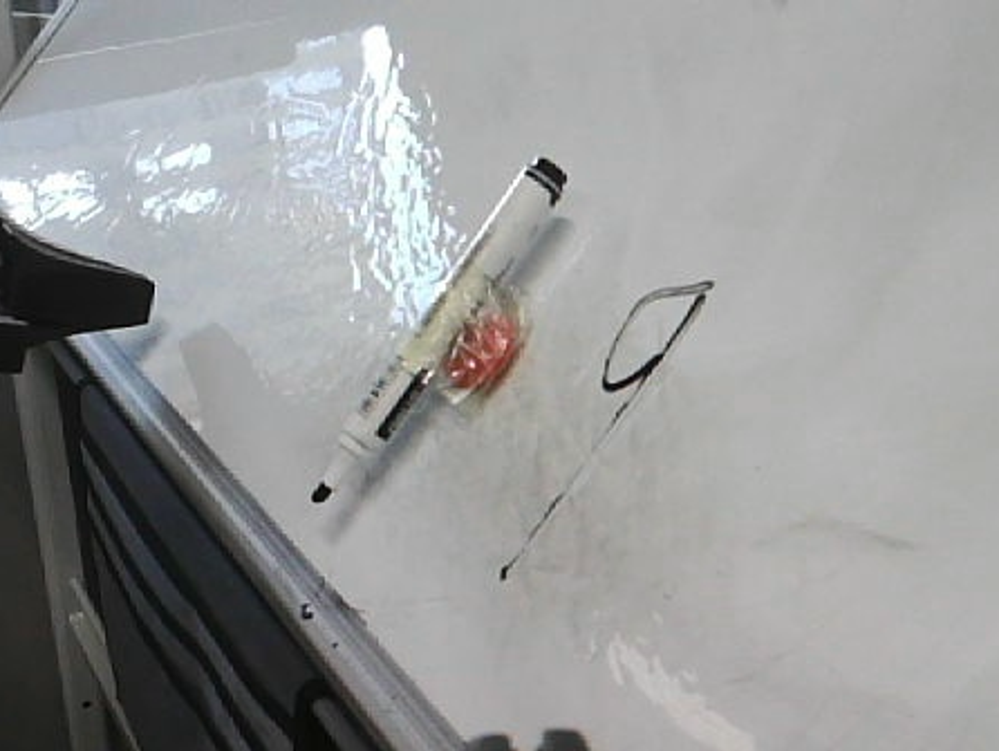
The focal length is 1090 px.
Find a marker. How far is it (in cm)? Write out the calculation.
Location: (511, 225)
Edges: (323, 500), (554, 167)
Size in pixels = √((554 − 323)² + (500 − 167)²) = 405 px
Physical size ≈ 13.9 cm
Depth = focal length × physical size / size in pixels = 1090 × 13.9 / 405 = 37.4 cm
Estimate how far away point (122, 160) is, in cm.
65.3
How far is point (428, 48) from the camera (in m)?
0.489
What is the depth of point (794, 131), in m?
0.333
